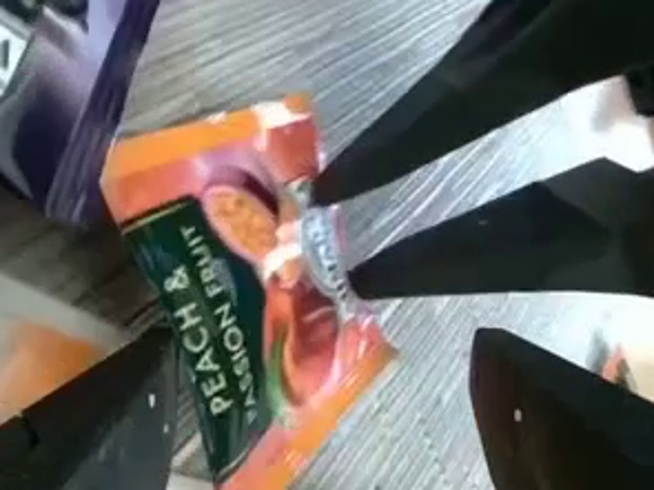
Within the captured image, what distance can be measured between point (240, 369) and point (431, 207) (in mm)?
96

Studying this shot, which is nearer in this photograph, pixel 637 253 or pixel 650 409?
pixel 650 409

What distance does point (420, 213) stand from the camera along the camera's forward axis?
20.7 centimetres

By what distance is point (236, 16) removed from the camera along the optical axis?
151 mm

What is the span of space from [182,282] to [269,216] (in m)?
0.03

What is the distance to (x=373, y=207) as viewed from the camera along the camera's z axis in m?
0.19

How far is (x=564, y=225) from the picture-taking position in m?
0.17

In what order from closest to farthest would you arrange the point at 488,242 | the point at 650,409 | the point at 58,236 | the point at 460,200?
the point at 650,409 < the point at 58,236 < the point at 488,242 < the point at 460,200

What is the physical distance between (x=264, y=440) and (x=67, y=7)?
0.278 feet

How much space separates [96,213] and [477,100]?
8.4 cm

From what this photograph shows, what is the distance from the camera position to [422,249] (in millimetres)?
173

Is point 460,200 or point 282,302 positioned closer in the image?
point 282,302

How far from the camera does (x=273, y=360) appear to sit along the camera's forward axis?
0.14m

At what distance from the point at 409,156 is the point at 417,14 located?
0.08 meters

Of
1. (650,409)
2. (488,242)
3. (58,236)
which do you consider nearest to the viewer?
(650,409)

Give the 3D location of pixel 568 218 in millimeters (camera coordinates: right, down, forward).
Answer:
(54, -6, 169)

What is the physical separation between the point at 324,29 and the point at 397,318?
0.08 meters

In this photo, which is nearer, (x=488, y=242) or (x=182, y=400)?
(x=182, y=400)

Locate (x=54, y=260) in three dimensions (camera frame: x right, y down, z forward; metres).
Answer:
(-0.042, 0.002, 0.107)

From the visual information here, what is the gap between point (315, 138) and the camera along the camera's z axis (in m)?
0.17

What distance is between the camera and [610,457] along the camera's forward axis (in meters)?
0.08

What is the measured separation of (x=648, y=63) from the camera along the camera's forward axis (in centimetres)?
14.8

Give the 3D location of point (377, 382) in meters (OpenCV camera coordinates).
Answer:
(0.012, 0.034, 0.179)
